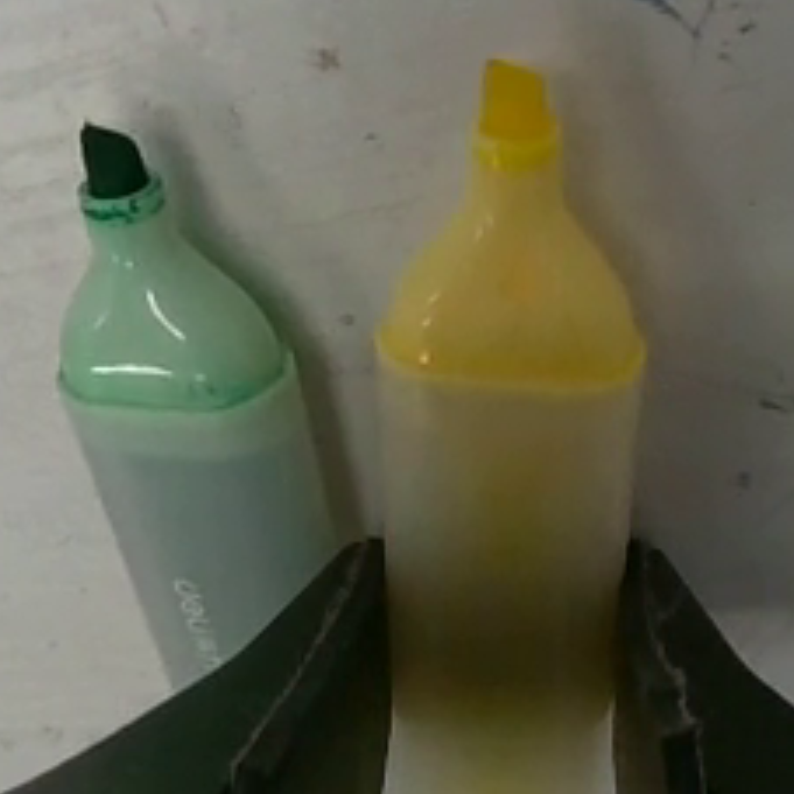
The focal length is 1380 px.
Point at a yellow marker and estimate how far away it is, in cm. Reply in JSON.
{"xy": [512, 348], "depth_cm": 11.5}
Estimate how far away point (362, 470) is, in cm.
14.4
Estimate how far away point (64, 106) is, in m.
0.125
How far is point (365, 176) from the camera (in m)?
0.124
